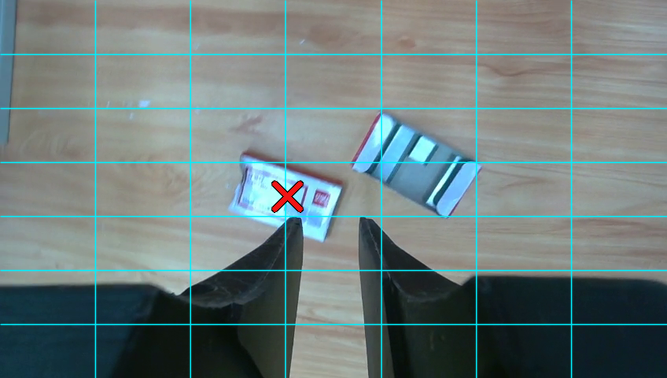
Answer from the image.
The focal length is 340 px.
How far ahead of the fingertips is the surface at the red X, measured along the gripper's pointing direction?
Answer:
52 millimetres
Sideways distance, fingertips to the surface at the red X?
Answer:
27 millimetres left
